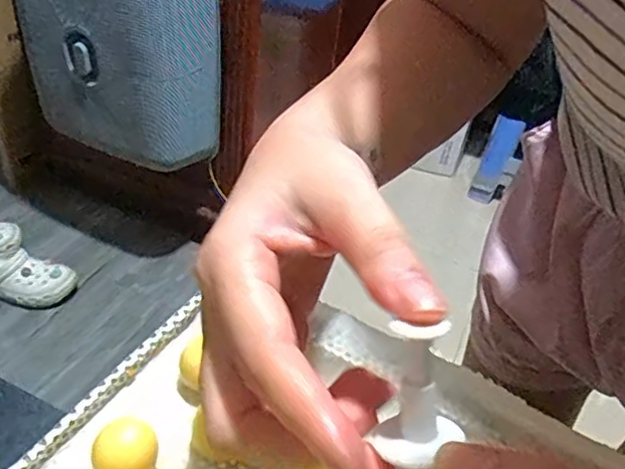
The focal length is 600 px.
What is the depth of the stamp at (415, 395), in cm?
16.6
